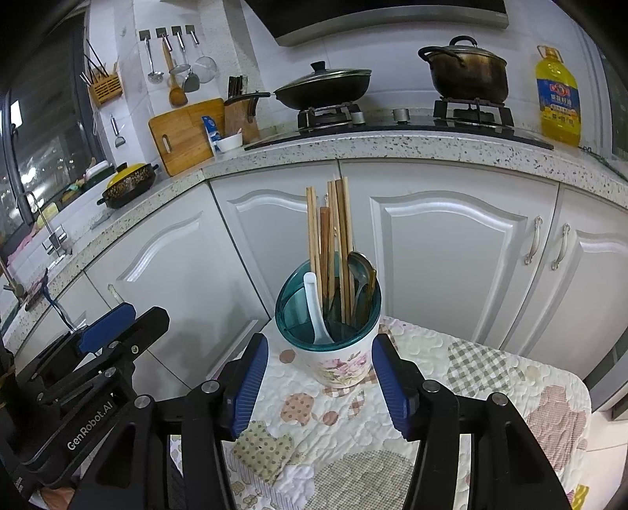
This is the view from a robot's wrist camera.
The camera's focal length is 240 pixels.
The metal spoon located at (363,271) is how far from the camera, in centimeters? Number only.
26.4

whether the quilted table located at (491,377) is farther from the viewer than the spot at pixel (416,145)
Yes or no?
No

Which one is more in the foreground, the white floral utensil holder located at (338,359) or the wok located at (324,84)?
white floral utensil holder

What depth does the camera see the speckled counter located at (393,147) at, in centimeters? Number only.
35.1

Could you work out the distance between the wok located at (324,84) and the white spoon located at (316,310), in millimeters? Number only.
613

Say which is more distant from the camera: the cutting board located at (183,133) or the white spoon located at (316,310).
cutting board

